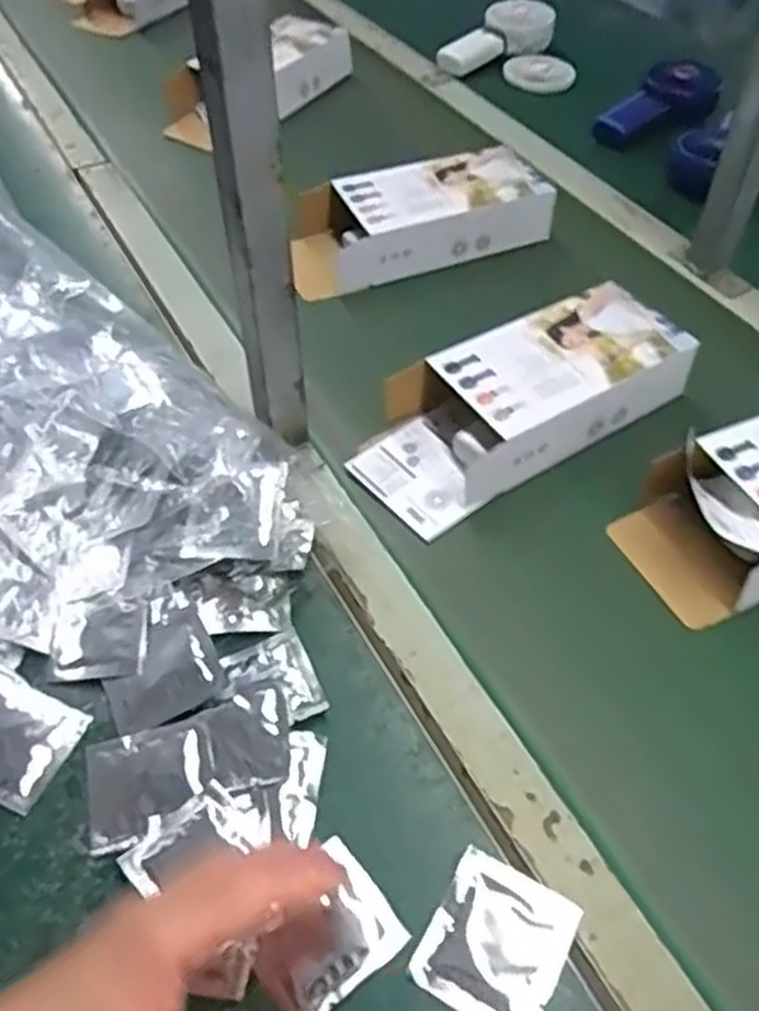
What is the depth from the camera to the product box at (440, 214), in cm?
81.0
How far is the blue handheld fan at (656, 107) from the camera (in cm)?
96.2
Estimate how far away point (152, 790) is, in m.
0.454
